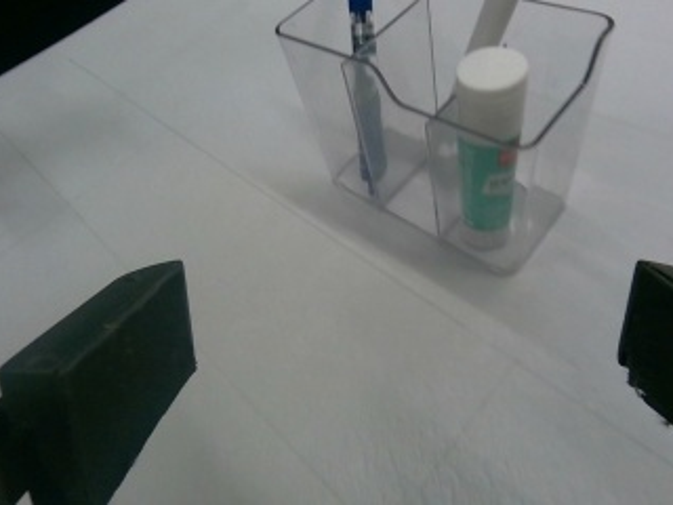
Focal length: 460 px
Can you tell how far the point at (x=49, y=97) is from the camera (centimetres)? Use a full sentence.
Along the camera's viewing axis, the point at (x=49, y=97) is 43.4 cm out.
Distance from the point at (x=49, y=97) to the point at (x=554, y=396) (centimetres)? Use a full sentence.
Measured in 3D, the distance from the point at (x=554, y=396) to the point at (x=49, y=97) is 47.8 cm.
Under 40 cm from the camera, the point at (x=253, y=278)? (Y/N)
Y
